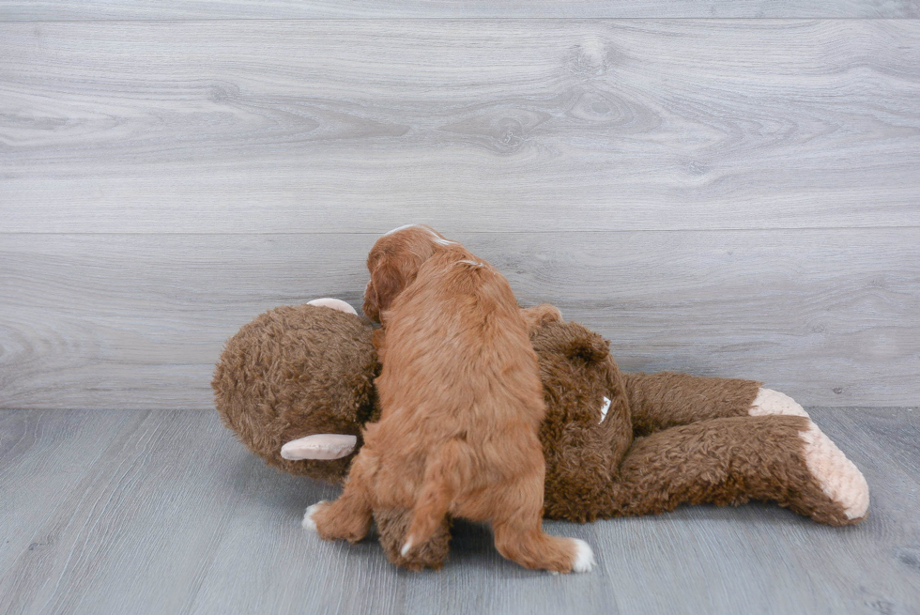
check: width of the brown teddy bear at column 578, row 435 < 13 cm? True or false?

False.

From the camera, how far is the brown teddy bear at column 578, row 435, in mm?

~719 mm.

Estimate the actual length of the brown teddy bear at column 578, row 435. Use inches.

~22.0 in.

